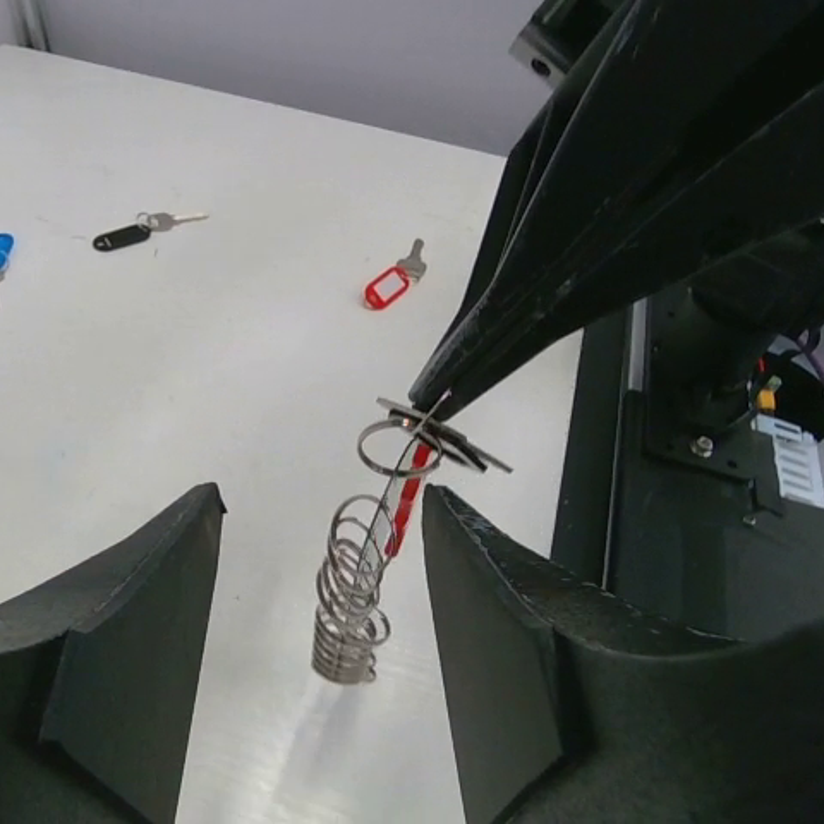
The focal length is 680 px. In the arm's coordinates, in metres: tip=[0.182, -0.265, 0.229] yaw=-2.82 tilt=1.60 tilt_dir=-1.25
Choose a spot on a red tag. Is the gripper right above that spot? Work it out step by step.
Red tag: at (385, 290)
Where the gripper would land: (297, 761)
Gap right in the picture ≈ 0.059 m
Gap up in the picture ≈ 0.336 m
Picture right, in the arm's axes = (cos(yaw), sin(yaw)) = (cos(-2.82), sin(-2.82)) = (-0.949, -0.316)
Picture up, in the arm's axes = (-sin(yaw), cos(yaw)) = (0.316, -0.949)
Move = gap right × picture right + gap up × picture up = 0.059 × (-0.949, -0.316) + 0.336 × (0.316, -0.949) = (0.050, -0.338) m
Goal = tip + move = (0.182, -0.265) + (0.050, -0.338) = (0.232, -0.603) m
Distance to move = √(0.050² + (-0.338)²) = 0.342 m
Lined up (within 0.02 m)? 0.342 ≥ 0.02, so no
